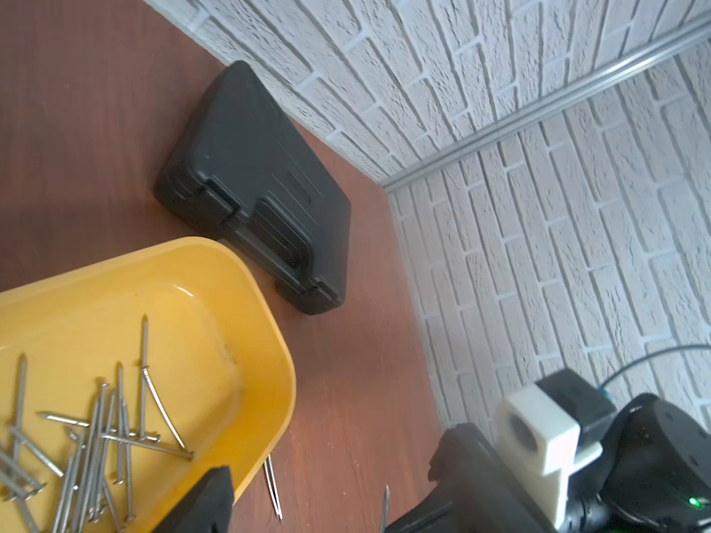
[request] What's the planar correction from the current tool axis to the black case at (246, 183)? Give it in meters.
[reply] 0.09 m left; 0.04 m up
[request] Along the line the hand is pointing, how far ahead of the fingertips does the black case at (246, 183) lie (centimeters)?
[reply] 25 cm
